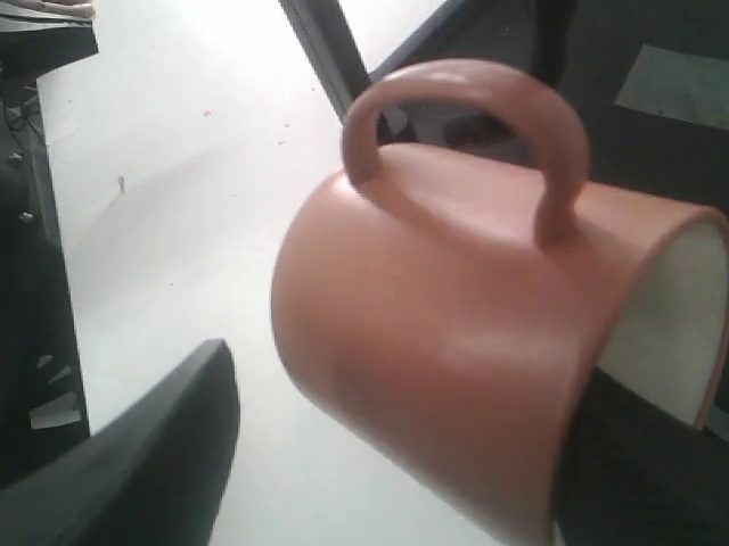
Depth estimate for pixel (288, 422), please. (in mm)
380
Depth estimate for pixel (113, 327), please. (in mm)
448
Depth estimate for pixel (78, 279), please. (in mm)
478
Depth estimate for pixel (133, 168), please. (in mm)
522
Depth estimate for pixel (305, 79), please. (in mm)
520
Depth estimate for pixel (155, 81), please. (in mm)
569
